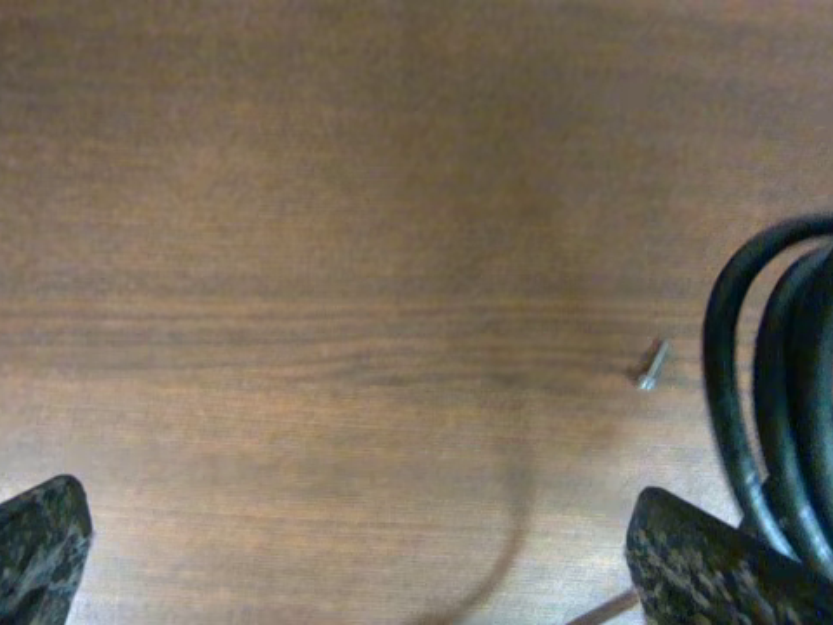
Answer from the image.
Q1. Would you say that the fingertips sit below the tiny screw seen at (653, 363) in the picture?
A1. yes

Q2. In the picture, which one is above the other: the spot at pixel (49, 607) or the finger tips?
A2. the finger tips

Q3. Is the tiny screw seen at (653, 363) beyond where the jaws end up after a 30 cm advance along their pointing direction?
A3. no

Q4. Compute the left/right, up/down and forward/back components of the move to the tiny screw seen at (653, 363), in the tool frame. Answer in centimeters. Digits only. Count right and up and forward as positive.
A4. [12.4, -5.6, 14.1]

